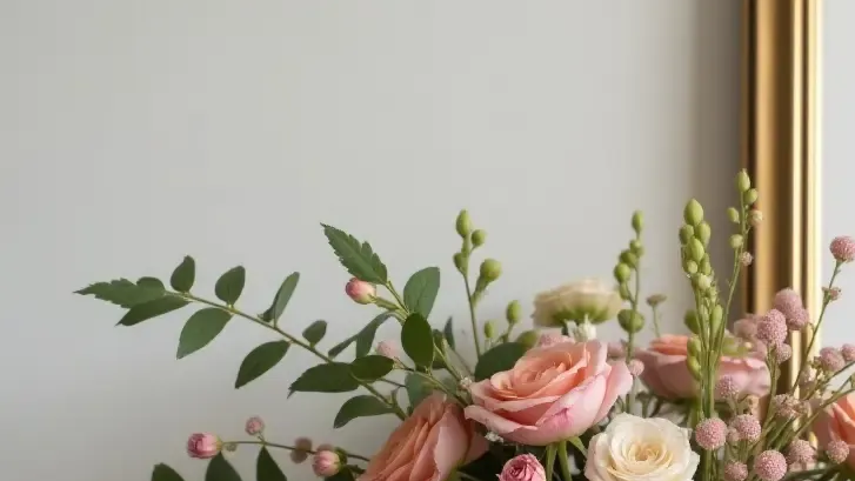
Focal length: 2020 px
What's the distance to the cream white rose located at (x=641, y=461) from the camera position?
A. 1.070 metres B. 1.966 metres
A.
